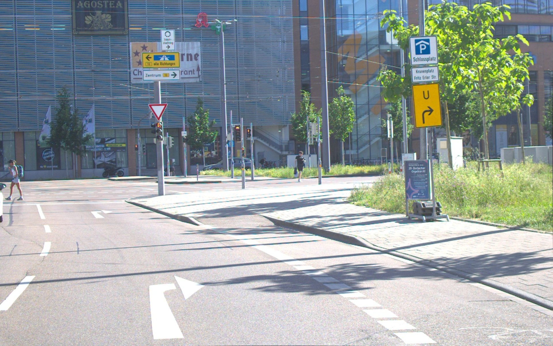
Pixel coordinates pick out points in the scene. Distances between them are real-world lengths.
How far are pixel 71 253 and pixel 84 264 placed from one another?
6.08ft

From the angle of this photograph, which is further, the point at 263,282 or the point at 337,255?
the point at 337,255

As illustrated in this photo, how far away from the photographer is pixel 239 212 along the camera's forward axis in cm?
2731

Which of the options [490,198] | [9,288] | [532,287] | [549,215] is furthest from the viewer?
[490,198]

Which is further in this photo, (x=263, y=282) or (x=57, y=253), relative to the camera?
(x=57, y=253)

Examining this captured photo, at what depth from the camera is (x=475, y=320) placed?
9.14m

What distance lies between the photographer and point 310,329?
8.86 m

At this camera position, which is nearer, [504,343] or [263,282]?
[504,343]

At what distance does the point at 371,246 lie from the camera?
1734cm

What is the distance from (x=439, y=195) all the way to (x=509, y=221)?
254 centimetres

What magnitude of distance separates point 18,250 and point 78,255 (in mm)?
1487

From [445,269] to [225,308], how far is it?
4277 millimetres

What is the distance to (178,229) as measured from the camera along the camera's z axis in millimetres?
22077

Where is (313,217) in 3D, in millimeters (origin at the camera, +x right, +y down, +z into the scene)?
(946, 1154, 23959)

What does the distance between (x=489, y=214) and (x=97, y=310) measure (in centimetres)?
1226

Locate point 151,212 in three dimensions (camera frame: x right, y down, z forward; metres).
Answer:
(-3.79, 1.30, 30.44)

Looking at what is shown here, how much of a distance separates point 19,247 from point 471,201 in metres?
10.7

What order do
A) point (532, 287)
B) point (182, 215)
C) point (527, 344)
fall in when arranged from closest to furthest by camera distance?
point (527, 344), point (532, 287), point (182, 215)

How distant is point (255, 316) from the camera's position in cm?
957

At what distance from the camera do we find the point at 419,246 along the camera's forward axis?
650 inches

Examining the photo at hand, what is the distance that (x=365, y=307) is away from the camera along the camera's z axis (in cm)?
1006

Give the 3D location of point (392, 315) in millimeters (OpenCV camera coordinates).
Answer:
(1136, 1408, 9556)

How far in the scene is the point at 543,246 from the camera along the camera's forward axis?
15.2m
